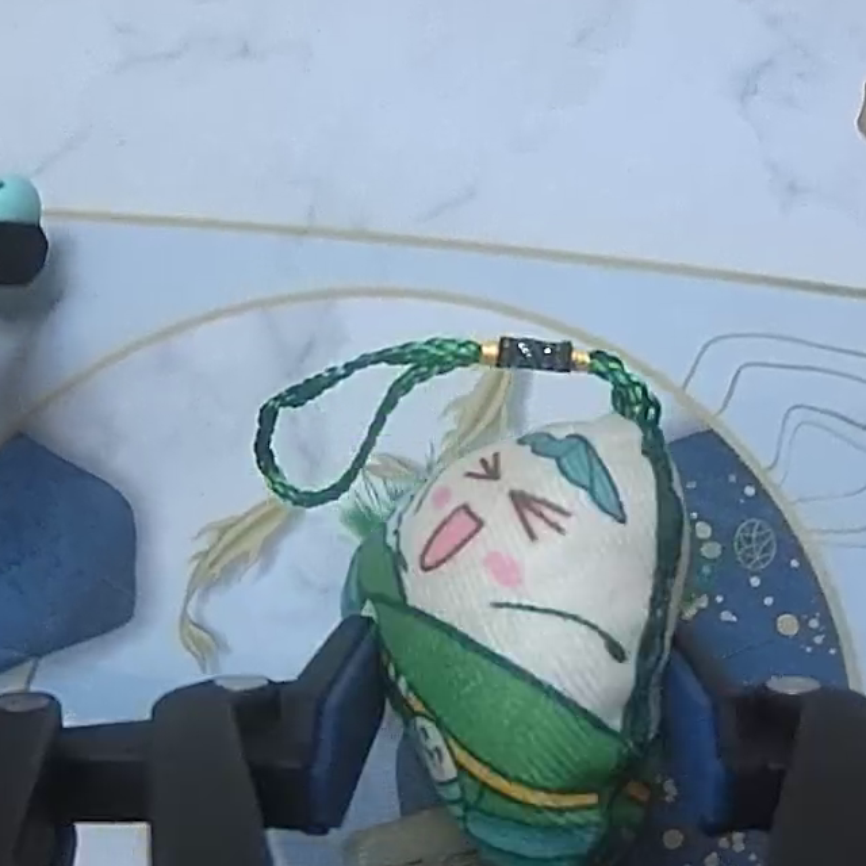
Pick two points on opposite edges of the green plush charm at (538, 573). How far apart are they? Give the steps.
Real size ≈ 4.6 cm
Endpoints: (384, 659), (679, 496)
Apparent size = sqrt((679 - 384)^2 + (659 - 496)^2) = 337 px
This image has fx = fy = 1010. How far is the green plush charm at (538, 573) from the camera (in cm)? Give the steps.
Depth = focal length * real size / apparent size = 1010 * 4.6 / 337 = 13.8 cm
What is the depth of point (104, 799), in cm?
8.7
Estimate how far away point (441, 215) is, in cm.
30.8
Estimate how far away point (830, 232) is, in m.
0.303
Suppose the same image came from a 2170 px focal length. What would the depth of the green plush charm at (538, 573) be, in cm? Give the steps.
Depth = focal length * real size / apparent size = 2170 * 4.6 / 337 = 29.6 cm
